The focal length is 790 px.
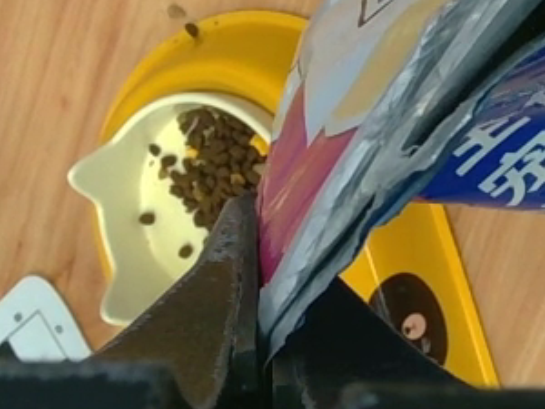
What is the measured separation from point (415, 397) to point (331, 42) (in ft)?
0.241

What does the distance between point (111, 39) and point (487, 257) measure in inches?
9.97

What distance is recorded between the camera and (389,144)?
8.5 centimetres

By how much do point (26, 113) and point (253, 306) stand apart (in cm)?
44.9

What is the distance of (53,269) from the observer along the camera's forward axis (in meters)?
0.517

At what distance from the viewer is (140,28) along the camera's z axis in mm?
461

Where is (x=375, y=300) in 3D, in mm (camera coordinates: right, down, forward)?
(48, 44, 374)

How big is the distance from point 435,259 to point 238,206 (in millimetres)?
261

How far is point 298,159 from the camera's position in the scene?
9.9 centimetres

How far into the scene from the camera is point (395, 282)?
0.375 m

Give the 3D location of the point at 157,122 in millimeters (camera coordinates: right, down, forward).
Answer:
(-62, -45, 421)

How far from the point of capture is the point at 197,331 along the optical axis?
0.284 feet

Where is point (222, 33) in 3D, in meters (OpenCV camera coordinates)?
(-0.028, -0.095, 0.429)

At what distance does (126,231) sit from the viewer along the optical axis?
1.435ft

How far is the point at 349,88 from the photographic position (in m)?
0.091

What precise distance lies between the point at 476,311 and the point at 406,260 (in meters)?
0.049

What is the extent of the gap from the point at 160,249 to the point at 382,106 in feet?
1.214

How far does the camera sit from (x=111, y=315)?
40.9cm
